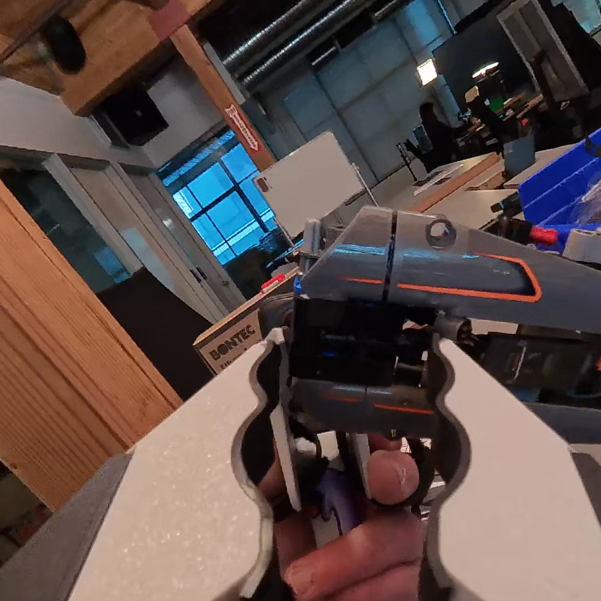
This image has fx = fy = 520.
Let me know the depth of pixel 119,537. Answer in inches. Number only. 2.9
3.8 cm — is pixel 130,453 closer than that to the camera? Nope
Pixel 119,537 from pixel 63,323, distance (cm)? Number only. 68.1
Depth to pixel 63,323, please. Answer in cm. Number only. 69.9
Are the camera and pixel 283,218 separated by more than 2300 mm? Yep
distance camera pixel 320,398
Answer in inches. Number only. 6.0
